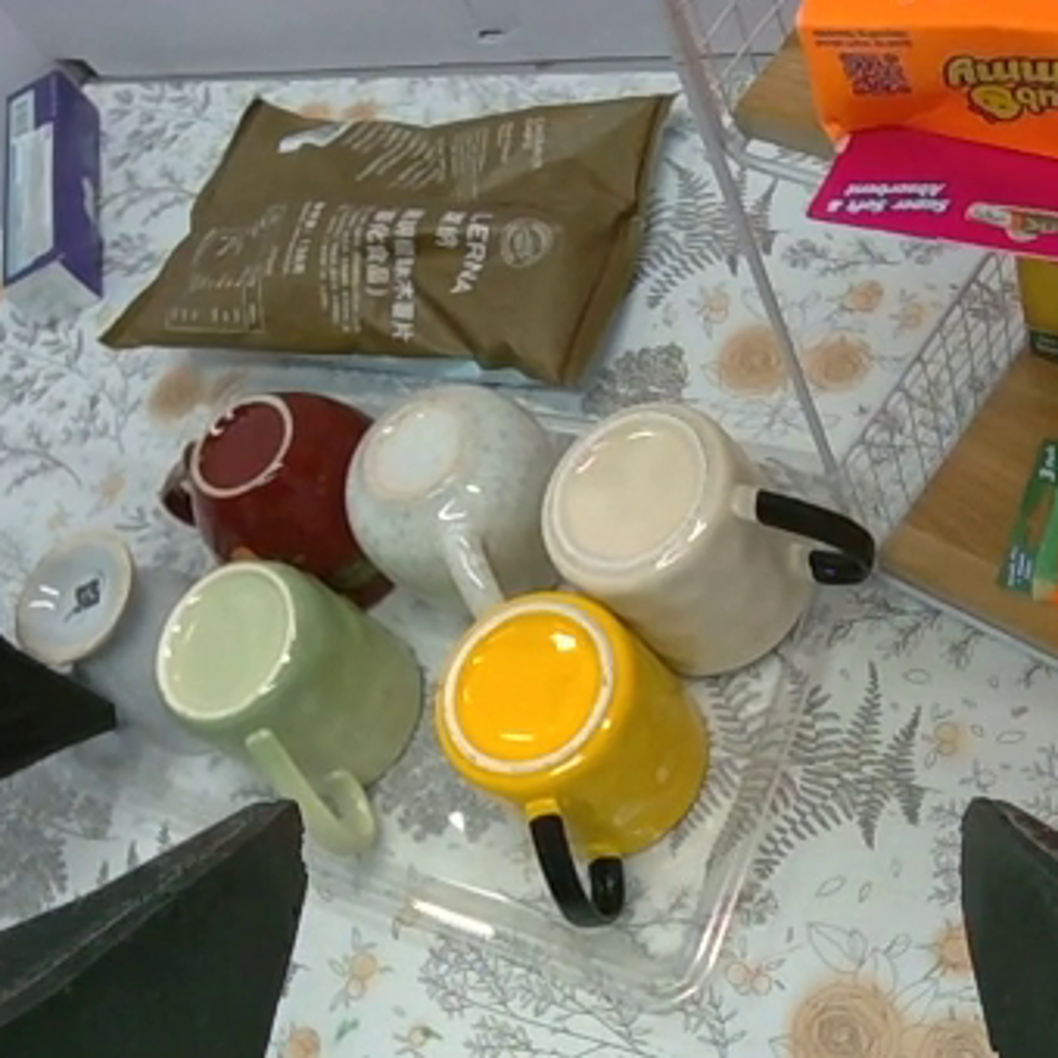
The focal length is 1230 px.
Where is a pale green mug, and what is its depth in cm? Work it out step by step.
Location: (275, 670)
Opposite edges: (187, 592), (387, 766)
Apparent span = sqrt((387 - 187)**2 + (766 - 592)**2) = 265 px
Physical span ~ 11.5 cm
Depth = focal length * physical span / apparent span = 1230 * 11.5 / 265 = 53.4 cm
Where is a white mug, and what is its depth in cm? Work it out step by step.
Location: (661, 527)
Opposite edges: (576, 442), (796, 620)
Apparent span = sqrt((796 - 576)**2 + (620 - 442)**2) = 283 px
Physical span ~ 11.5 cm
Depth = focal length * physical span / apparent span = 1230 * 11.5 / 283 = 50.0 cm
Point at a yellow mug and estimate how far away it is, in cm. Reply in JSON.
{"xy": [564, 717], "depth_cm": 44.5}
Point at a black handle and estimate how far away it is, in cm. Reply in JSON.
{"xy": [841, 561], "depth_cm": 48.5}
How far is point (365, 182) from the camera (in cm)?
65.6
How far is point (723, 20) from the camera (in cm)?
66.2
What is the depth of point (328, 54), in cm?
81.0
